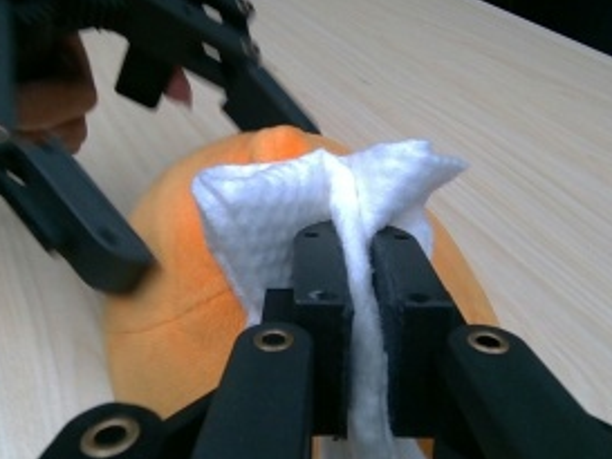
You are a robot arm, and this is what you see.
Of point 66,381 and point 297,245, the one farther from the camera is point 66,381.
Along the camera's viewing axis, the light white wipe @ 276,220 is 10.4 cm out.
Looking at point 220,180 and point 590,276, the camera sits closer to point 220,180.
